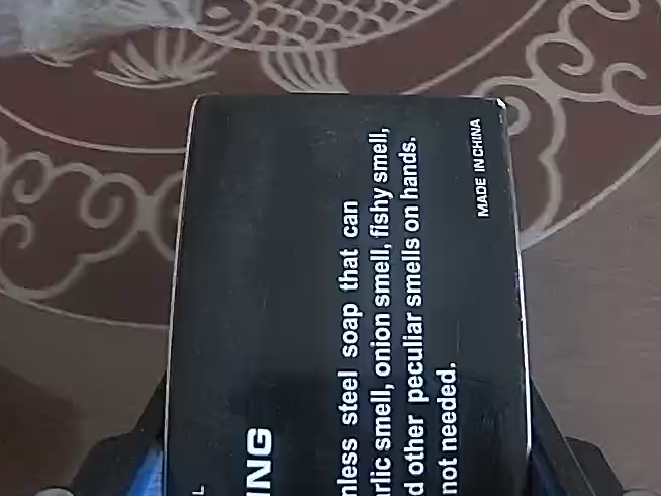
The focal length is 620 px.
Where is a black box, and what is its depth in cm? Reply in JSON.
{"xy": [345, 494], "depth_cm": 8.9}
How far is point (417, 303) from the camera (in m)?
0.100
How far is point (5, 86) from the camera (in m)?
0.196
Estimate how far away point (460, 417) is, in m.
0.094
